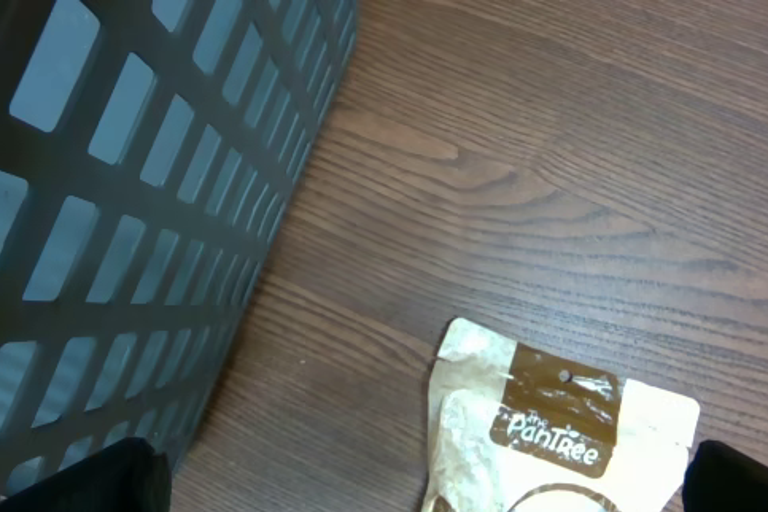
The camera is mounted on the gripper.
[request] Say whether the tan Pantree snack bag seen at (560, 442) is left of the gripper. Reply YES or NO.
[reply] NO
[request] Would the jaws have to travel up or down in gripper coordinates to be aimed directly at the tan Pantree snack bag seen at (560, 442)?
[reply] down
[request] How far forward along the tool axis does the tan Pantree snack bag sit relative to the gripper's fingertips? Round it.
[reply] about 16 centimetres
